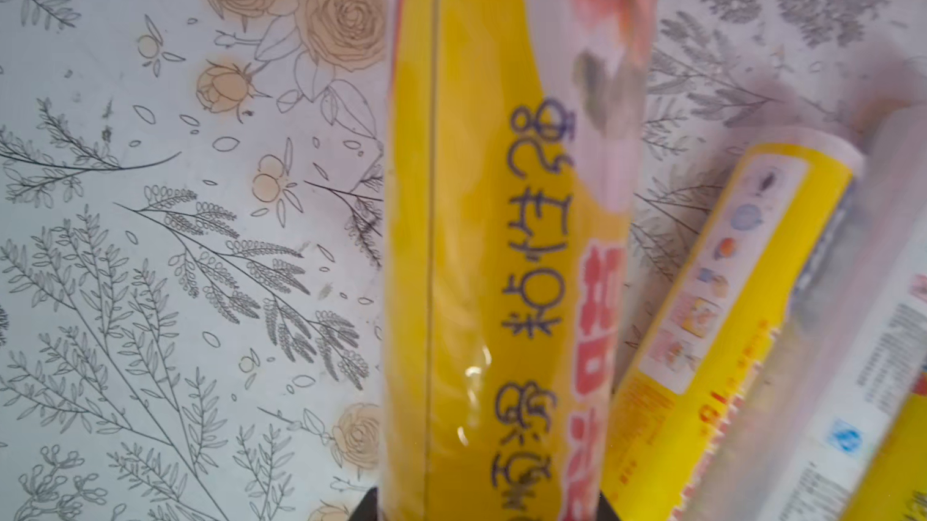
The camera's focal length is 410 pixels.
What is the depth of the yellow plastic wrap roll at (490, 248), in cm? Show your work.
Actual size ~ 3.4 cm
Endpoints: (386, 241), (626, 259)
Apparent size = sqrt((626 - 386)**2 + (259 - 241)**2) = 241 px
Depth = focal length * actual size / apparent size = 410 * 3.4 / 241 = 5.8 cm
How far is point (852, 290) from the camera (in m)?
0.14
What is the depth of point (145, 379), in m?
0.16
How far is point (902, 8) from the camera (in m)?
0.17
